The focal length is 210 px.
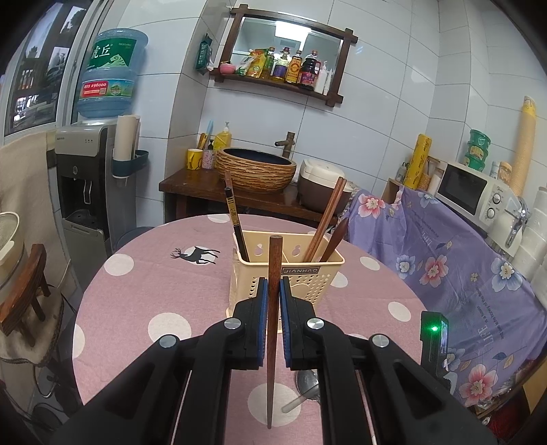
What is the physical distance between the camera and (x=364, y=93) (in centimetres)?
102.5

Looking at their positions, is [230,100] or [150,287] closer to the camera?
[150,287]

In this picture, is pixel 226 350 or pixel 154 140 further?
pixel 154 140

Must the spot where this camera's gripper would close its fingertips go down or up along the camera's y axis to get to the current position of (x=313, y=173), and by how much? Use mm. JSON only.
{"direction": "up", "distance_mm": 261}

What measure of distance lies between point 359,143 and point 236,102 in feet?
2.623

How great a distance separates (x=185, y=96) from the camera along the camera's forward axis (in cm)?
77.9

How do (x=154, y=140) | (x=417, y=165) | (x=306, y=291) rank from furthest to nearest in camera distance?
(x=417, y=165) > (x=154, y=140) > (x=306, y=291)

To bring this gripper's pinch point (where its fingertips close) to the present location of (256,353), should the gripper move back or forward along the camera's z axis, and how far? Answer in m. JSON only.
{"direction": "back", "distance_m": 0.065}

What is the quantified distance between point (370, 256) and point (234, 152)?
830mm

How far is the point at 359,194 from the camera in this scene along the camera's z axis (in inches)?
36.83

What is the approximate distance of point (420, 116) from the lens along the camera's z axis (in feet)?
3.494

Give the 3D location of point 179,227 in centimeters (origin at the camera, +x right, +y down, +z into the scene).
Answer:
(-25.8, -0.7, 53.5)

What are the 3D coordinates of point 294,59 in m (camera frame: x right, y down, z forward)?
(0.114, -0.933, 0.869)

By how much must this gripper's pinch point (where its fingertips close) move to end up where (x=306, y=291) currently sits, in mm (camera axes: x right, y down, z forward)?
(45, 50, 150)

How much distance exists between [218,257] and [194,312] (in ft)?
0.543

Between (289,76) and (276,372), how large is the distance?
124.2cm

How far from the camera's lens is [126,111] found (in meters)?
0.628

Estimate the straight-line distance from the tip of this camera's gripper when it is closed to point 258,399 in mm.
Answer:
208

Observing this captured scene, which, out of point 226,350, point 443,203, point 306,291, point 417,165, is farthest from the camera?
point 417,165

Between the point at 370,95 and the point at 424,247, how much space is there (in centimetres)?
96.6

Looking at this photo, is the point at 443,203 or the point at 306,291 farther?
the point at 443,203

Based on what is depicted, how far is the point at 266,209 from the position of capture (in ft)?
2.824

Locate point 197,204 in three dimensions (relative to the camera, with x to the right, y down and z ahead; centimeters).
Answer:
(-36.0, -12.2, 94.2)

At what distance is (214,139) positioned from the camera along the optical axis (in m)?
1.089

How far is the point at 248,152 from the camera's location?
3.608 ft

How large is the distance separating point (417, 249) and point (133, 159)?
4.441 feet

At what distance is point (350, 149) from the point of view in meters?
1.206
